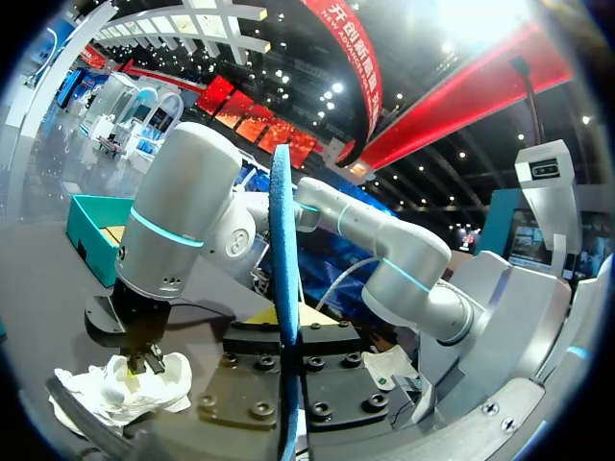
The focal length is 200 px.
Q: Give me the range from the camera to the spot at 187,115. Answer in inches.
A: About 225.1 in
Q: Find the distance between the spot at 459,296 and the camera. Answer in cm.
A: About 31.6 cm
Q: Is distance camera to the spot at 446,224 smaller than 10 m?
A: Yes
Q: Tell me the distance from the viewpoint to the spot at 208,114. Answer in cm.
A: About 594.2 cm
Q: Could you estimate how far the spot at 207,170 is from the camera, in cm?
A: About 17.2 cm
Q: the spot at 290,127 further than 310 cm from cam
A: Yes
